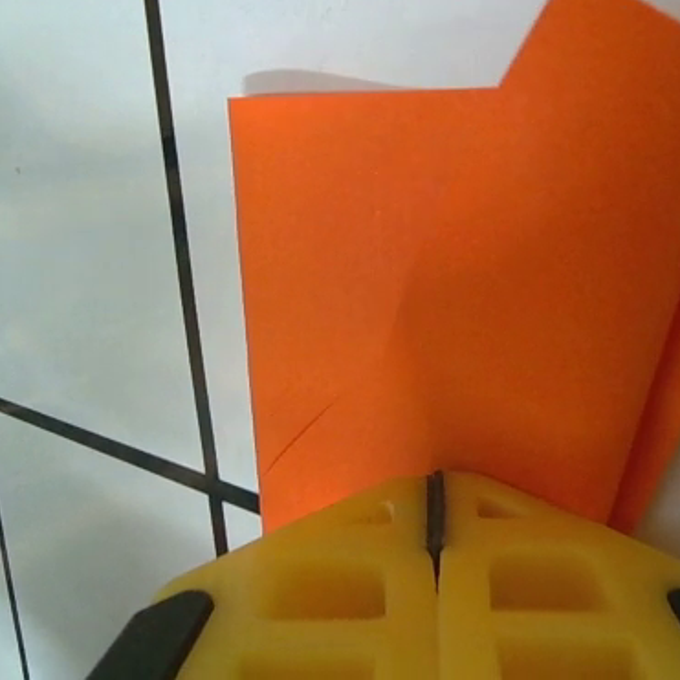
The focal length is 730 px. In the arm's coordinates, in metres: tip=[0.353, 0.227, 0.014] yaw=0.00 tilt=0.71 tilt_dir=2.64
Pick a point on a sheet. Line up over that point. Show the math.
Sheet: pixel (514, 277)
Spot straight below the gripper: (449, 506)
Error right in the picture: about 0.012 m
Error up in the picture: about 0.033 m
Picture right, in the arm's axes = (cos(yaw), sin(yaw)) = (cos(0.00), sin(0.00)) = (1.000, 0.000)
Picture up, in the arm's axes = (-sin(yaw), cos(yaw)) = (0.000, 1.000)
Move = error right * picture right + error up * picture up = 0.012 * (1.000, 0.000) + 0.033 * (0.000, 1.000) = (0.012, 0.033) m
Target = tip + move = (0.353, 0.227) + (0.012, 0.033) = (0.365, 0.260) m
Length of the move = sqrt(0.012^2 + 0.033^2) = 0.035 m
Already lined up (within 0.02 m)? 0.035 >= 0.02, so no
